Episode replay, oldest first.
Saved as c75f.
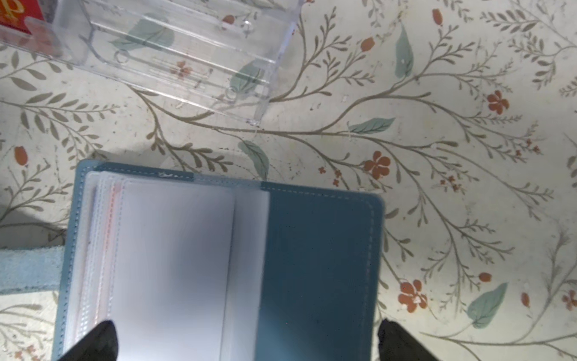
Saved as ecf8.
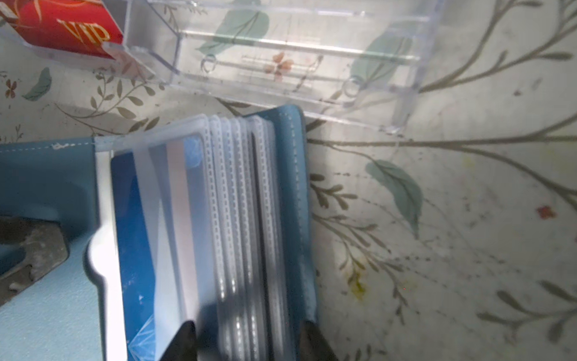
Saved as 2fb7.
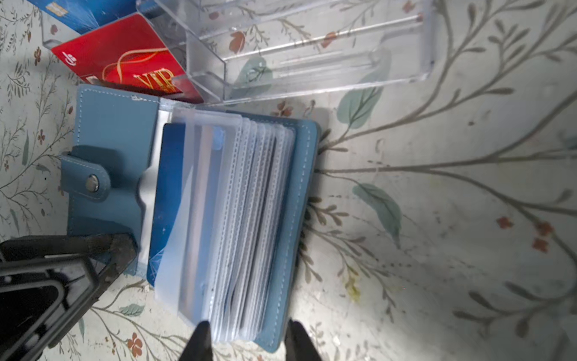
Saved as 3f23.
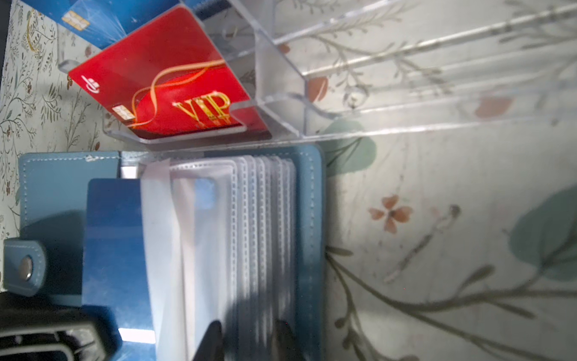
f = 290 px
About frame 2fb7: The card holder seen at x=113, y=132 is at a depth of 159 mm.
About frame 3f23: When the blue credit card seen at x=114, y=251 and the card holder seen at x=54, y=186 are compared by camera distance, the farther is the card holder.
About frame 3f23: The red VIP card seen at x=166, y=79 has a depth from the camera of 102 mm.
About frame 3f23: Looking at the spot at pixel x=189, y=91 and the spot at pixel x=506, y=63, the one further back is the spot at pixel x=189, y=91.
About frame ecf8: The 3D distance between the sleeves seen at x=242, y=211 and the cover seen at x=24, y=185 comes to 105 mm.
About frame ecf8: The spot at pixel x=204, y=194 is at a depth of 88 mm.
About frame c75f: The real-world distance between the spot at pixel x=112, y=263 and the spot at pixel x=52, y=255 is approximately 45 mm.
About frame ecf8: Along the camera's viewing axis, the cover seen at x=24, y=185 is 114 mm out.
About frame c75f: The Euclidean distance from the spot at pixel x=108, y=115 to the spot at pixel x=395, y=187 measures 169 mm.
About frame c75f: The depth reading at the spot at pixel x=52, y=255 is 131 mm.
